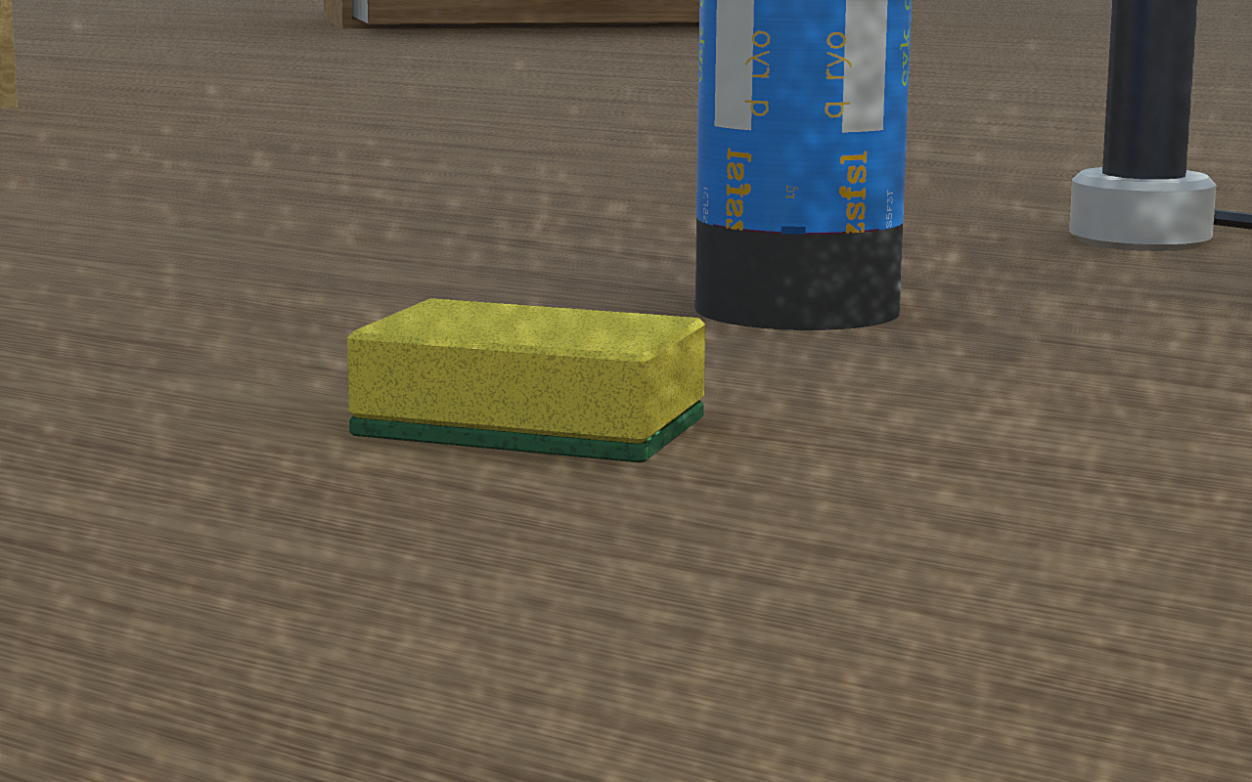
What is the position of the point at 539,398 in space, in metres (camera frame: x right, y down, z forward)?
(-0.027, 0.002, 0.681)

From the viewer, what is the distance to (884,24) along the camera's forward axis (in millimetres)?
867

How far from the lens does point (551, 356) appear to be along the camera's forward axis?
67.6cm

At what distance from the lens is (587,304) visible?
3.069ft

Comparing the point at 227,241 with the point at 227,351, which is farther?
the point at 227,241

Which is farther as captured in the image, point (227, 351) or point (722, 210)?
point (722, 210)

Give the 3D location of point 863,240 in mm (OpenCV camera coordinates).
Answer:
(97, -62, 882)

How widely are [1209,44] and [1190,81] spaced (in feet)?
5.348

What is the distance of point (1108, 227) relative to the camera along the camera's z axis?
1.092 metres

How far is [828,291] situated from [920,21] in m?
2.260

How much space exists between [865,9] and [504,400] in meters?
0.270

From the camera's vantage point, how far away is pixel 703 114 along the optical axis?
0.894m

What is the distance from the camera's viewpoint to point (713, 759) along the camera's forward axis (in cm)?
44.5

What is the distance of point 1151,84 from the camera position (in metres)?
1.083

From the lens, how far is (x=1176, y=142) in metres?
1.092

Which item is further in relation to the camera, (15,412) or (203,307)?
(203,307)

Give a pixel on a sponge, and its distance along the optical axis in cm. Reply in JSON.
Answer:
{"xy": [527, 378], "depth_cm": 68.1}

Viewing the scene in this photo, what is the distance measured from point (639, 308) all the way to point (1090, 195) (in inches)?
11.60
